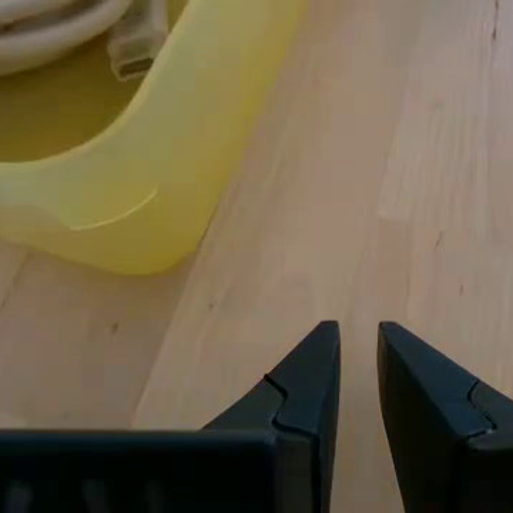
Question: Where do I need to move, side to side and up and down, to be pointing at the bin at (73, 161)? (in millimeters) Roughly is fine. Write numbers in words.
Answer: Fifty-five millimetres left; forty-three millimetres up.

